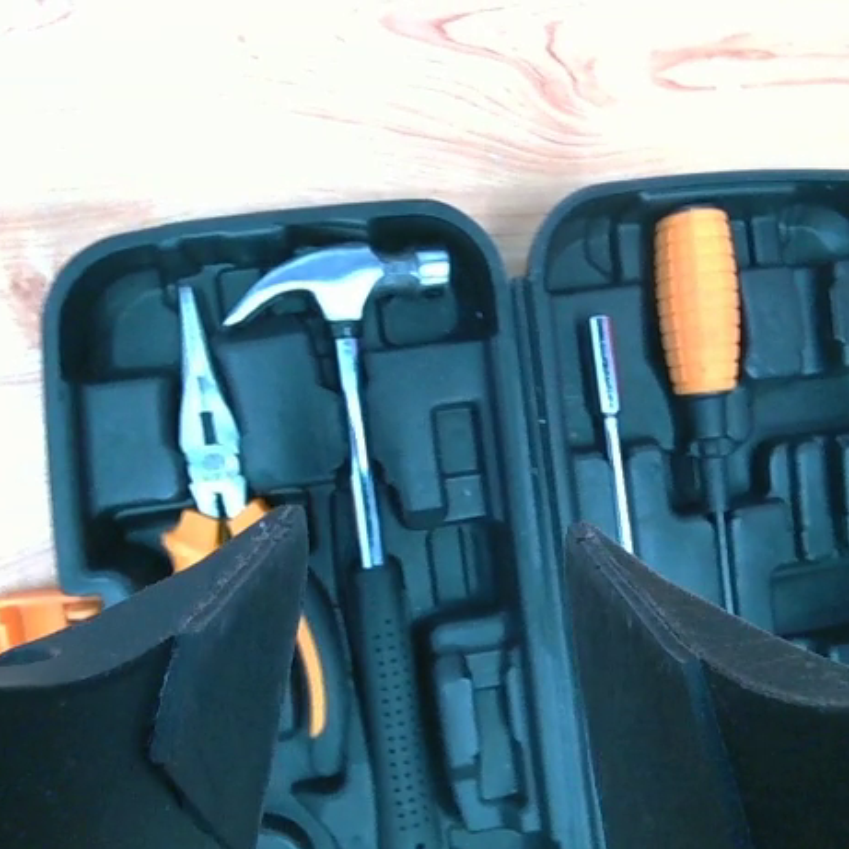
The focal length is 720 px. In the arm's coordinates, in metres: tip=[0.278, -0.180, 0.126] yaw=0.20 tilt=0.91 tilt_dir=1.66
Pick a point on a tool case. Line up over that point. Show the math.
Tool case: at (481, 409)
Going straight down, the gripper lands at: (399, 508)
Offset right in the image: about 0.026 m
Offset up in the image: about 0.032 m
Image right, in the arm's axes = (cos(yaw), sin(yaw)) = (cos(0.20), sin(0.20)) = (0.980, 0.199)
Image up, in the arm's axes = (-sin(yaw), cos(yaw)) = (-0.199, 0.980)
Move = offset right * image right + offset up * image up = 0.026 * (0.980, 0.199) + 0.032 * (-0.199, 0.980) = (0.019, 0.037) m
Target = tip + move = (0.278, -0.180) + (0.019, 0.037) = (0.297, -0.143) m
Distance to move = sqrt(0.019^2 + 0.037^2) = 0.042 m
Already lined up (within 0.02 m)? 0.042 >= 0.02, so no
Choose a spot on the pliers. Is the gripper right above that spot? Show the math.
Pliers: at (210, 437)
Going straight down, the gripper lands at: (399, 508)
Offset right in the image: about -0.060 m
Offset up in the image: about 0.021 m
Image right, in the arm's axes = (cos(yaw), sin(yaw)) = (cos(0.20), sin(0.20)) = (0.980, 0.199)
Image up, in the arm's axes = (-sin(yaw), cos(yaw)) = (-0.199, 0.980)
Move = offset right * image right + offset up * image up = -0.060 * (0.980, 0.199) + 0.021 * (-0.199, 0.980) = (-0.063, 0.009) m
Target = tip + move = (0.278, -0.180) + (-0.063, 0.009) = (0.215, -0.171) m
Distance to move = sqrt((-0.063)^2 + 0.009^2) = 0.064 m
Lined up (within 0.02 m)? 0.064 >= 0.02, so no
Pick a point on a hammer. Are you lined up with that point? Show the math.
Hammer: at (341, 277)
Going straight down, the gripper lands at: (399, 508)
Offset right in the image: about -0.020 m
Offset up in the image: about 0.071 m
Image right, in the arm's axes = (cos(yaw), sin(yaw)) = (cos(0.20), sin(0.20)) = (0.980, 0.199)
Image up, in the arm's axes = (-sin(yaw), cos(yaw)) = (-0.199, 0.980)
Move = offset right * image right + offset up * image up = -0.020 * (0.980, 0.199) + 0.071 * (-0.199, 0.980) = (-0.034, 0.066) m
Target = tip + move = (0.278, -0.180) + (-0.034, 0.066) = (0.244, -0.114) m
Distance to move = sqrt((-0.034)^2 + 0.066^2) = 0.074 m
Lined up (within 0.02 m)? 0.074 >= 0.02, so no
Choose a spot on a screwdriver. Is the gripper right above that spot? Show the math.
Screwdriver: at (697, 291)
Going straight down, the gripper lands at: (399, 508)
Offset right in the image: about 0.099 m
Offset up in the image: about 0.075 m
Image right, in the arm's axes = (cos(yaw), sin(yaw)) = (cos(0.20), sin(0.20)) = (0.980, 0.199)
Image up, in the arm's axes = (-sin(yaw), cos(yaw)) = (-0.199, 0.980)
Move = offset right * image right + offset up * image up = 0.099 * (0.980, 0.199) + 0.075 * (-0.199, 0.980) = (0.082, 0.093) m
Target = tip + move = (0.278, -0.180) + (0.082, 0.093) = (0.360, -0.087) m
Distance to move = sqrt(0.082^2 + 0.093^2) = 0.124 m
Lined up (within 0.02 m)? 0.124 >= 0.02, so no
